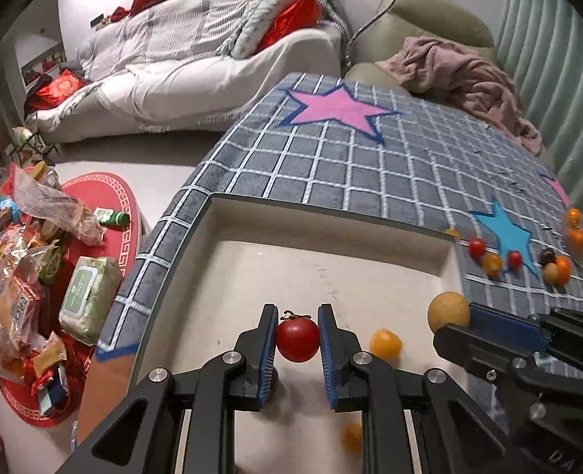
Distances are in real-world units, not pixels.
Q1. Straight-line distance, the spot at pixel (x=119, y=298) to the spot at pixel (x=416, y=112)? Roughly is fine. Reply in plain English.
A1. Going straight from the spot at pixel (x=119, y=298) to the spot at pixel (x=416, y=112) covers 54 cm.

Q2. what depth is the spot at pixel (x=378, y=128) at
Roughly is fine. Reply in plain English.
A2. The scene depth at the spot at pixel (x=378, y=128) is 33 cm.

Q3. What's the camera's distance to the spot at pixel (x=385, y=308)? Roughly is fine. Reply in plain English.
A3. Measured from the camera, the spot at pixel (x=385, y=308) is 17 cm away.

Q4. Tell me the distance between the camera and the spot at pixel (x=416, y=112). Roughly is fine. Reply in plain English.
A4. Along the camera's viewing axis, the spot at pixel (x=416, y=112) is 39 cm out.

